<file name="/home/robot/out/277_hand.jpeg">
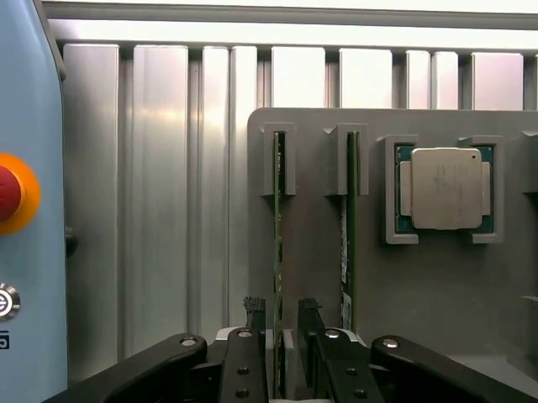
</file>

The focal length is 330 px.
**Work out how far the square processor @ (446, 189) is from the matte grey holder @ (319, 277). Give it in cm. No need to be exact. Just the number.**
8

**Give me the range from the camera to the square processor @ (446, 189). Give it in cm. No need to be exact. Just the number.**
17

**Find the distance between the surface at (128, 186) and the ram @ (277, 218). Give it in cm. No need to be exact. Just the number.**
9

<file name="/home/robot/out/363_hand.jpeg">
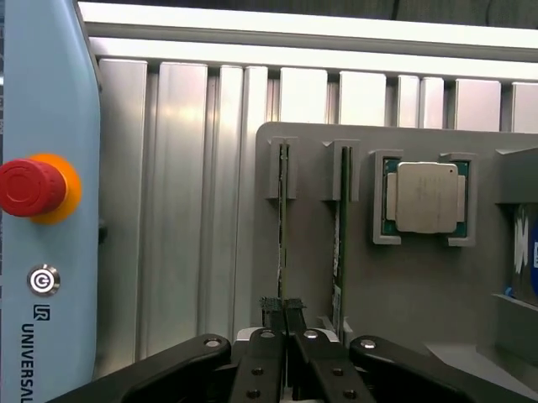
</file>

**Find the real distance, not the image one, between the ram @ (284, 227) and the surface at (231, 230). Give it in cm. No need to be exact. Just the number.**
4

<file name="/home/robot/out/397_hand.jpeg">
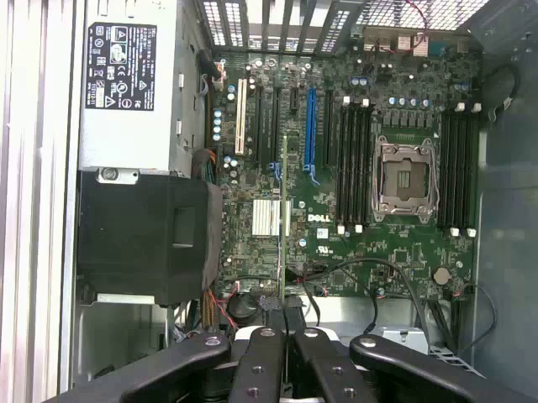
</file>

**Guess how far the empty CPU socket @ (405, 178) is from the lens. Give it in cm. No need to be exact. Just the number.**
40

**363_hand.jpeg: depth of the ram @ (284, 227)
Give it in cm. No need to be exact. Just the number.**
20

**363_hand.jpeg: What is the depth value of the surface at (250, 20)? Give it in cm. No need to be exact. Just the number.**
22

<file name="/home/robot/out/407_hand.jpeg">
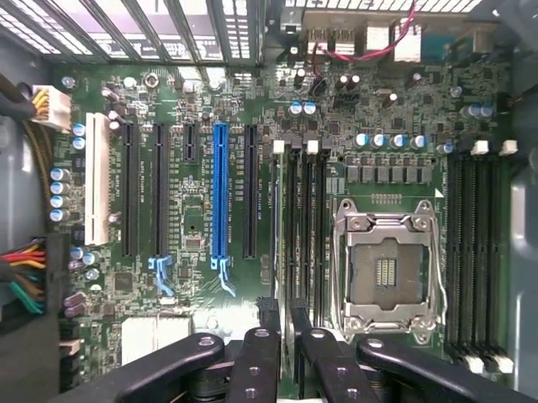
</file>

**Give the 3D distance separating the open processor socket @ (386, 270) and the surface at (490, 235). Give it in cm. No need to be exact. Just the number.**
8

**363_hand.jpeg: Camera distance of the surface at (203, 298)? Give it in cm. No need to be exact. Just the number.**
22

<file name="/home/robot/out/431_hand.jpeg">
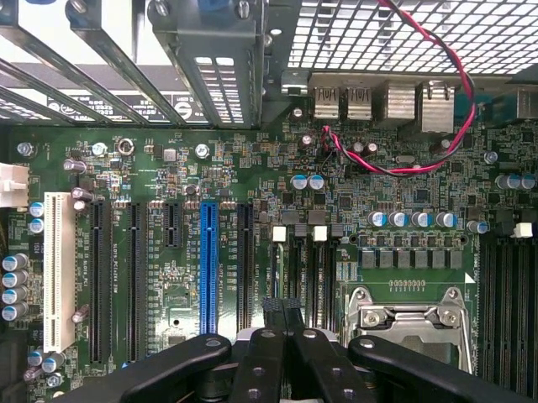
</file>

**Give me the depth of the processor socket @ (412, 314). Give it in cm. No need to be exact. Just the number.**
19

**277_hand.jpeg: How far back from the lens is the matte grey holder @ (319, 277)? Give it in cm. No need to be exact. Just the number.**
18

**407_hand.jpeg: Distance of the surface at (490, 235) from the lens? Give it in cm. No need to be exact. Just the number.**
24

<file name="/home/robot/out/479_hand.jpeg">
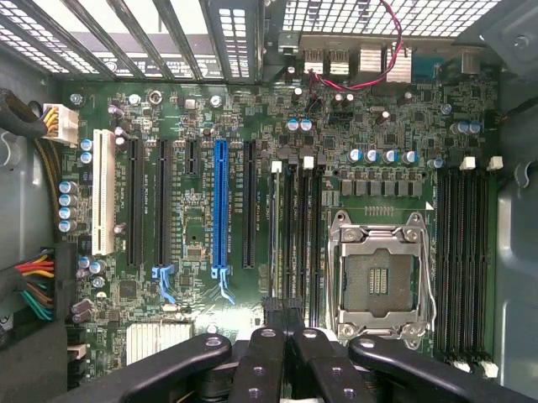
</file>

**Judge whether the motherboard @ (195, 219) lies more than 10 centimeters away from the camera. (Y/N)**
Y

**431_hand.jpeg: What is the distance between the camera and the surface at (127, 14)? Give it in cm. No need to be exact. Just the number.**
8

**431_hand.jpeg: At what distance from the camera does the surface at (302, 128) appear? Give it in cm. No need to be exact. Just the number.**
19

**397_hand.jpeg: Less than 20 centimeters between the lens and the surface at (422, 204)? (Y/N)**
N

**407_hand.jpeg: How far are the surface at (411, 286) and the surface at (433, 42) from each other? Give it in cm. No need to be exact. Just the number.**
17

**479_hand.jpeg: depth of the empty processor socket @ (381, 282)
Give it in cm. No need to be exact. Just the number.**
24

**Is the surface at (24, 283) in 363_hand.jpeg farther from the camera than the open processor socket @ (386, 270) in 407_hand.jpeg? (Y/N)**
N

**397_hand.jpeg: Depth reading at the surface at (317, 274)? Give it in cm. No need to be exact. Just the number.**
39

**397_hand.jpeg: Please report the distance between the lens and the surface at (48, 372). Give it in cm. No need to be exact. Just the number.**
41

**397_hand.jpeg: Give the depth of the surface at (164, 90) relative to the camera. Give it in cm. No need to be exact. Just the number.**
24

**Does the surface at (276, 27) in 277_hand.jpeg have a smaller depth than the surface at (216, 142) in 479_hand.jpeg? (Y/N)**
Y

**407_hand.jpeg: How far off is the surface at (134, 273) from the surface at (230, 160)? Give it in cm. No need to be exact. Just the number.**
10

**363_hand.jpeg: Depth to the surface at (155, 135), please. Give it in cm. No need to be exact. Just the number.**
22

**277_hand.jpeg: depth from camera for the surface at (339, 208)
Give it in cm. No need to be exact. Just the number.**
18

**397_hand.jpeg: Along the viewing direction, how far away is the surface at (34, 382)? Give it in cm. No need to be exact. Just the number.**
41

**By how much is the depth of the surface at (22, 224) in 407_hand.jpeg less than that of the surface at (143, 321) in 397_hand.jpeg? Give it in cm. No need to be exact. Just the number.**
4

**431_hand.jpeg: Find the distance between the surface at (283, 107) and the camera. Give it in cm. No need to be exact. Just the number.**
19

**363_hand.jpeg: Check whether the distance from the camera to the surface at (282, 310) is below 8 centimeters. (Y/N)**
N

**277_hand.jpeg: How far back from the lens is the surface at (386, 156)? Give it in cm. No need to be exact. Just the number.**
18

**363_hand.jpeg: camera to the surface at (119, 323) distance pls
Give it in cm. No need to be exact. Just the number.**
22

